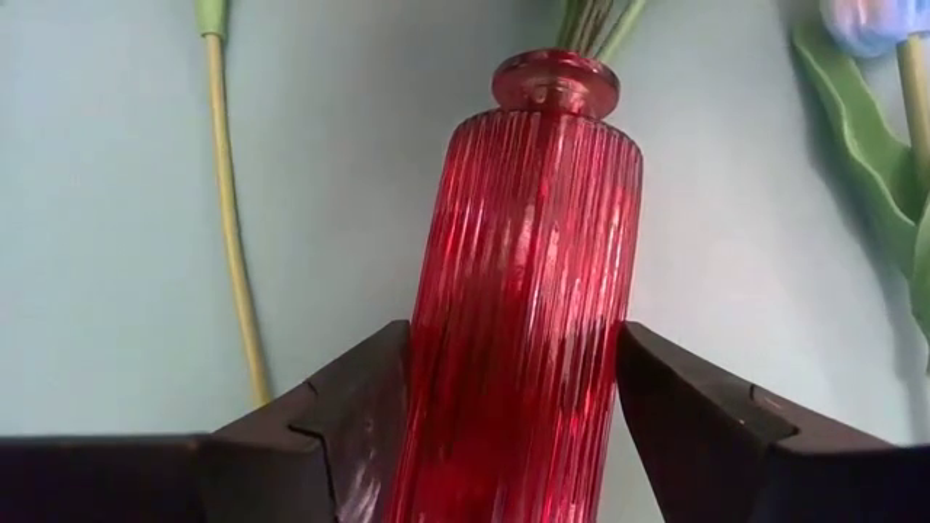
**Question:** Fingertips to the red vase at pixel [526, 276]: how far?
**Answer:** 0.022 m.

